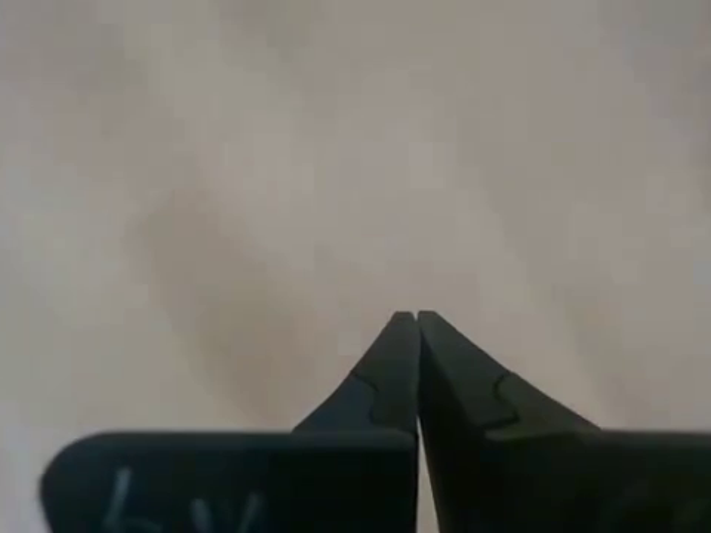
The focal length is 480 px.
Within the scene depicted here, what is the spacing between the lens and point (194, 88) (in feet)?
0.66

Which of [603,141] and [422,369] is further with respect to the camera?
[603,141]

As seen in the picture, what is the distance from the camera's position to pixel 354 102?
20.6 cm

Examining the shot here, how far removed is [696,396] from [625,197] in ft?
0.32

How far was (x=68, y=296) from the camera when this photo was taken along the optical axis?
200 millimetres

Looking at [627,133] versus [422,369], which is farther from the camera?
[627,133]

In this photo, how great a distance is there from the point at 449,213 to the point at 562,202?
5.1cm

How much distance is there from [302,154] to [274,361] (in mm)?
89

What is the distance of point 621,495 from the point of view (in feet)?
0.11

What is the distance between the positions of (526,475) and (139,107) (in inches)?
8.09

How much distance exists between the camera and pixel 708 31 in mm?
215

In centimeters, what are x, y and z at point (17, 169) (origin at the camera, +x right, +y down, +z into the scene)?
(-14.0, -4.0, 19.8)

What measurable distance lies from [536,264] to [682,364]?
83 millimetres

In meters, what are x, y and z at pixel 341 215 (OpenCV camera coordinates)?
(-0.006, -0.022, 0.206)

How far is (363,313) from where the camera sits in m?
0.21

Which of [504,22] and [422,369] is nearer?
[422,369]

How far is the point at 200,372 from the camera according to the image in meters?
0.20

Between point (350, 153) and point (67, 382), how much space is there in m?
0.15

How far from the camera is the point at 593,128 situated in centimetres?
21.2

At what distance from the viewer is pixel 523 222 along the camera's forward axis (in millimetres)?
211

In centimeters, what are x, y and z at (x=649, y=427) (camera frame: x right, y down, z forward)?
(13.3, 7.3, 21.6)
